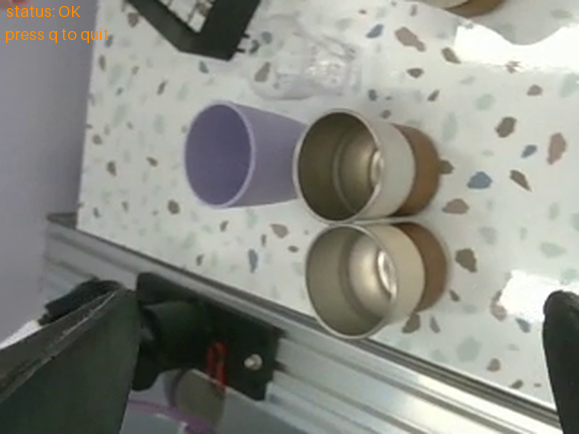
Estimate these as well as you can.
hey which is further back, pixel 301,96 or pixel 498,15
pixel 301,96
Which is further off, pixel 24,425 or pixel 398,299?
pixel 398,299
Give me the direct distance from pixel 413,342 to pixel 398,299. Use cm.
9.7
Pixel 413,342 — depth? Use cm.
53.4
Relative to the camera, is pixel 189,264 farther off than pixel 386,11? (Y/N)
Y
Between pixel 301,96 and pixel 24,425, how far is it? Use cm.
52.8
